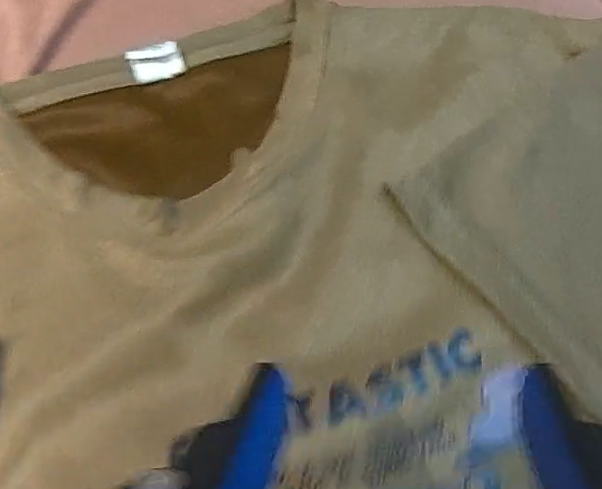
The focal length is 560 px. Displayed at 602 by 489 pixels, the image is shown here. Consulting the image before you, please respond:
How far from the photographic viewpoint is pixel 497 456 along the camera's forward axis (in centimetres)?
16.7

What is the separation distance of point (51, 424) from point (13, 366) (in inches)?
1.16

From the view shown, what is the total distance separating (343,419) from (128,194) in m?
0.127

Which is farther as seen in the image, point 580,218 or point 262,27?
point 262,27

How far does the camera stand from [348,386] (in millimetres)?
183

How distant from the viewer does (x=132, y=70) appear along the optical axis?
263 millimetres

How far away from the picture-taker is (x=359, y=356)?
0.188 meters

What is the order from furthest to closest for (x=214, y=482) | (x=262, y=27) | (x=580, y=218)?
1. (x=262, y=27)
2. (x=580, y=218)
3. (x=214, y=482)

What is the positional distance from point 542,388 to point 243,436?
2.29 inches

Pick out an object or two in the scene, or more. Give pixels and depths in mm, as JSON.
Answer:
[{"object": "olive T-shirt", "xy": [142, 291], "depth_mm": 205}, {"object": "white label", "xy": [155, 62], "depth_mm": 264}]

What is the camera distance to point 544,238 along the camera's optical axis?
0.675ft

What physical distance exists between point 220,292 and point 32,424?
0.088 metres

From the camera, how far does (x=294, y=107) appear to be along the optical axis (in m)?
0.245

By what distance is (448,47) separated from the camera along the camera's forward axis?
10.32 inches

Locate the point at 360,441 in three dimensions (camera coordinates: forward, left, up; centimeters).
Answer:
(17.3, -1.8, -6.4)

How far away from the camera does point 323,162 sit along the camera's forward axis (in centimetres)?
22.9

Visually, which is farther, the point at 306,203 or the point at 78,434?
the point at 306,203

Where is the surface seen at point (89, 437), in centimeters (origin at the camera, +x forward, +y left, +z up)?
(17.8, 7.6, -6.6)
